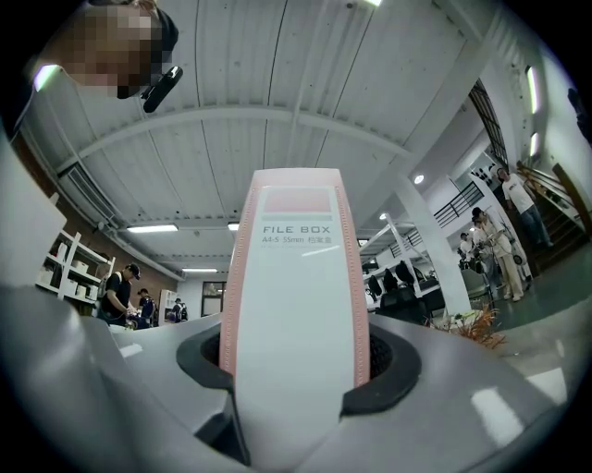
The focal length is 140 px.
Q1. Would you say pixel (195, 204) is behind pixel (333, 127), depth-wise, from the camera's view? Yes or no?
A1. Yes.

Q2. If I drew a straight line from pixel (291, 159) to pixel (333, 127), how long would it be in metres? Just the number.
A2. 0.7

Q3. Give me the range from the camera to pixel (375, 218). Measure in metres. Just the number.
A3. 5.9

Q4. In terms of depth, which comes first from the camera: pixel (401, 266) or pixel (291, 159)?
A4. pixel (401, 266)

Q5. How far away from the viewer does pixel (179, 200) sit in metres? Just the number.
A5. 2.0

